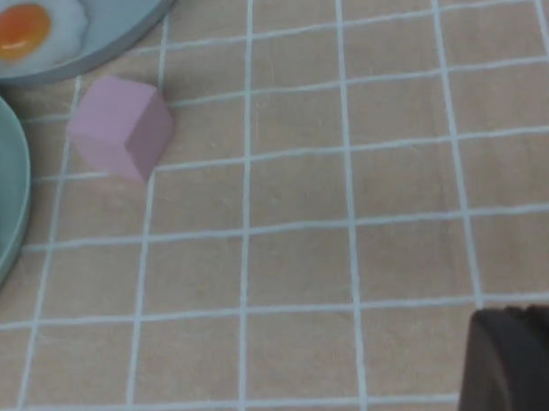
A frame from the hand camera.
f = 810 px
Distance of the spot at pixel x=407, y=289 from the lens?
Around 13.5 inches.

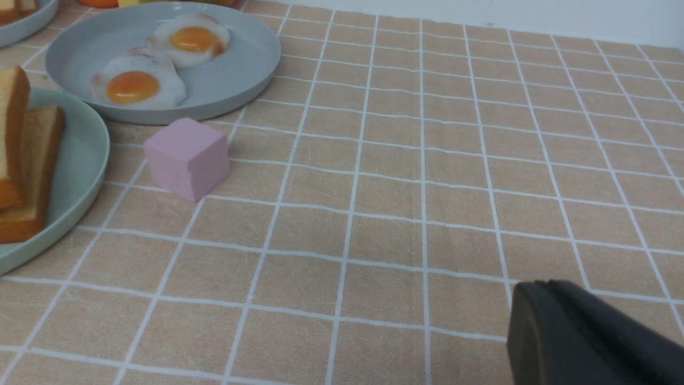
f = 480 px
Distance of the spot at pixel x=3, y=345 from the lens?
Around 9.1 inches.

